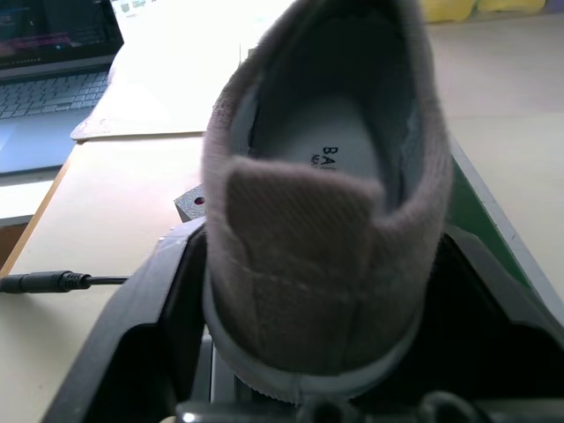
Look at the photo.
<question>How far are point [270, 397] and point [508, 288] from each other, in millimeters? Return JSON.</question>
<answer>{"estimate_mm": 50}</answer>
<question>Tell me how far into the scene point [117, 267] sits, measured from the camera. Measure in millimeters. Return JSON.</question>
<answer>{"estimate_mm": 220}</answer>
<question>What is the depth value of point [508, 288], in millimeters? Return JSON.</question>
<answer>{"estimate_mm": 62}</answer>
